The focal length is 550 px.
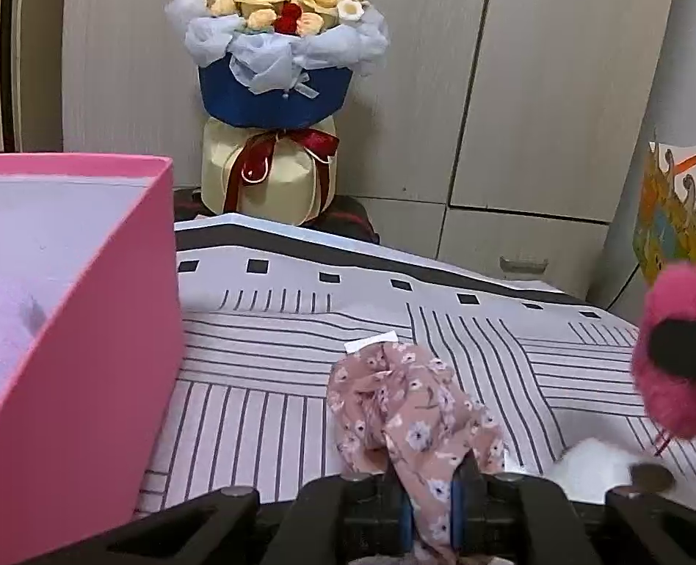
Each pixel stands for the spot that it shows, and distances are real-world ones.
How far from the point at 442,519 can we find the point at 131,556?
6.8 centimetres

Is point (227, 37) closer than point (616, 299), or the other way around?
point (227, 37)

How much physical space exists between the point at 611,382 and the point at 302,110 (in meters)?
0.482

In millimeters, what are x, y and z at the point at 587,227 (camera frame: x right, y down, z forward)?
(468, -114, 1007)

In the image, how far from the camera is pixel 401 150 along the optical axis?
916mm

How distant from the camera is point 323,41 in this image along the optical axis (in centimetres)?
57.8

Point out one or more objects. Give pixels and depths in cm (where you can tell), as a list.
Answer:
- striped bed cover (274, 378): 29.2 cm
- pink floral cloth (414, 418): 12.1 cm
- open pink box (113, 326): 18.1 cm
- flower bouquet (282, 55): 56.3 cm
- strawberry (689, 304)

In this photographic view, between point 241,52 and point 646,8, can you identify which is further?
point 646,8

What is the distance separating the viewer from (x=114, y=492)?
18.1cm

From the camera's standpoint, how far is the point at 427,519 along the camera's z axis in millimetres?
110

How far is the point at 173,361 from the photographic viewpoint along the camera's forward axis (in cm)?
27.0

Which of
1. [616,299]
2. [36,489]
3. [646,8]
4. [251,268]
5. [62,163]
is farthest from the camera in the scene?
[616,299]

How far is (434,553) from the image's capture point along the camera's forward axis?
11.5cm

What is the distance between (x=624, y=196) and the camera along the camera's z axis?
0.969 metres

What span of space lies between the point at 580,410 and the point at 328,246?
0.244m

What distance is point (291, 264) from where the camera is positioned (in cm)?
41.1

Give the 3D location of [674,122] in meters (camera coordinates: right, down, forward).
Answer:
(0.570, -0.300, 0.826)

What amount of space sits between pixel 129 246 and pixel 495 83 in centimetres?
80.9
